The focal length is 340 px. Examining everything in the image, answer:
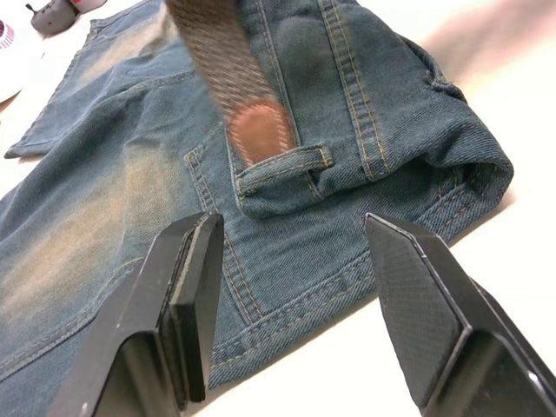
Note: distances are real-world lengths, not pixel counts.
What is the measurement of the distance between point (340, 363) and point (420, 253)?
77mm

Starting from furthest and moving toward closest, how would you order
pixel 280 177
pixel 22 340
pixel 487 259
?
pixel 22 340 > pixel 280 177 > pixel 487 259

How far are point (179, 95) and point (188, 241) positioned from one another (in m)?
0.240

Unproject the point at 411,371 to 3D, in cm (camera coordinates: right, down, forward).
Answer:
(3.1, 3.8, 7.7)

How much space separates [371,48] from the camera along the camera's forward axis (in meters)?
0.181

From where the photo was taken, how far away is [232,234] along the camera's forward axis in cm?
18.0

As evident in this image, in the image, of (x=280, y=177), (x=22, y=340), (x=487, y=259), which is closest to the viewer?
(x=487, y=259)

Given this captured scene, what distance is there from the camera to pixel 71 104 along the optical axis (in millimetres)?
402

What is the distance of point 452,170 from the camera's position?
147 mm

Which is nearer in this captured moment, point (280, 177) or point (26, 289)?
point (280, 177)

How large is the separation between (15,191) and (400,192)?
37.2 cm

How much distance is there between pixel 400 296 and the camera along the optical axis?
81mm

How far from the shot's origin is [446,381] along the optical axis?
2.53 inches

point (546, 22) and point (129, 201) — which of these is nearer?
point (546, 22)

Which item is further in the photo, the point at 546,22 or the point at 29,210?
the point at 29,210

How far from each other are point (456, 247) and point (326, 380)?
72 mm

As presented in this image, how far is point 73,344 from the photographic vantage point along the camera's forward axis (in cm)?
22.3

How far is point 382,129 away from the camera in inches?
6.23

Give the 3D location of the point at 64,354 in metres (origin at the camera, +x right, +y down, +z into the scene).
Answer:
(-0.138, 0.097, 0.221)

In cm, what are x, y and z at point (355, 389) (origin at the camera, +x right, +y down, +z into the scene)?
(2.9, 6.6, 12.2)

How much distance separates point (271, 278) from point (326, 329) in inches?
1.34

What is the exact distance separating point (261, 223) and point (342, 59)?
0.100m

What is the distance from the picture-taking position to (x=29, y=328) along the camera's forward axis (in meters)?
0.246
